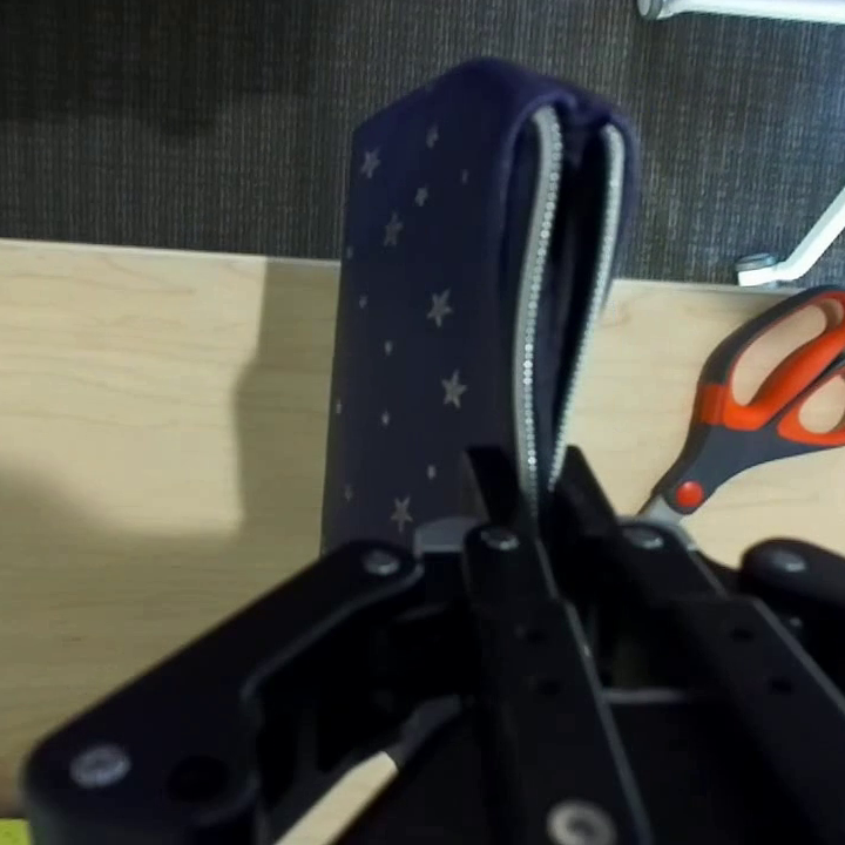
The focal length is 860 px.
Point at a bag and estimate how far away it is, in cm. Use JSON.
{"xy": [495, 168], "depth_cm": 16.6}
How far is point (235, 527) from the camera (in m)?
0.37
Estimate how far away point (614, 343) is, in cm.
36.9
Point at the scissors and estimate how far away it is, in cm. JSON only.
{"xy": [751, 432], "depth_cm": 37.3}
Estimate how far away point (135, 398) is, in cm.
35.0
